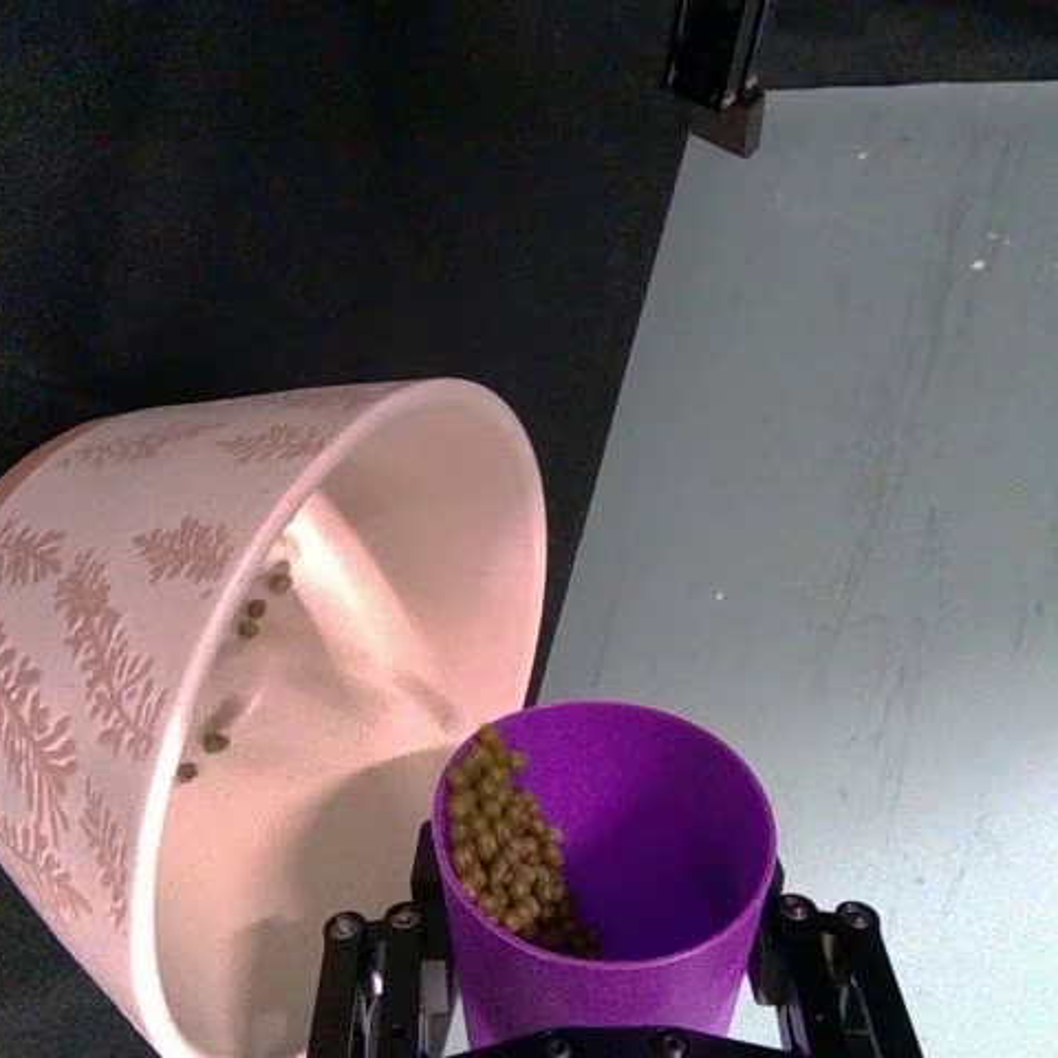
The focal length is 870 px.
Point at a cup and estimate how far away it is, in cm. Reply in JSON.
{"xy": [217, 629], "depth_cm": 11.5}
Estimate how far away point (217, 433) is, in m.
0.15
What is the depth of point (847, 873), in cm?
68.7
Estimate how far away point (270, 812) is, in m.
0.22
